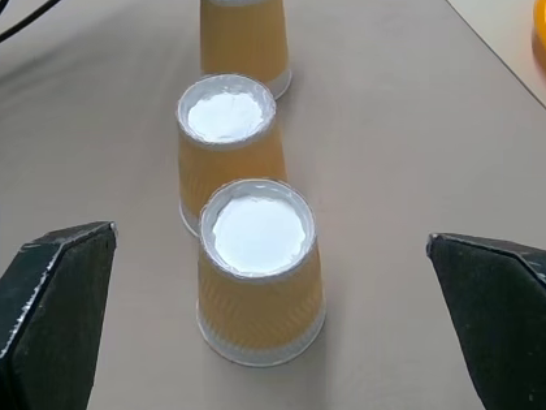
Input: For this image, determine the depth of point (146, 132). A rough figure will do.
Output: 37 centimeters or so.
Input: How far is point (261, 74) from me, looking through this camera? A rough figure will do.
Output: Estimated at 37 centimeters.
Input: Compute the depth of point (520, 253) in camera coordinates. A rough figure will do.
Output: About 8 centimeters.
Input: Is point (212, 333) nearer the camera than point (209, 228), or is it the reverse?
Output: Going with point (209, 228).
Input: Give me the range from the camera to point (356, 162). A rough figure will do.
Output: The camera is 35 centimeters from point (356, 162).
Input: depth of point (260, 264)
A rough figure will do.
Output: Maybe 22 centimeters.
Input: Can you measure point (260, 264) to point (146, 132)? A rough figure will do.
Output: About 19 centimeters apart.
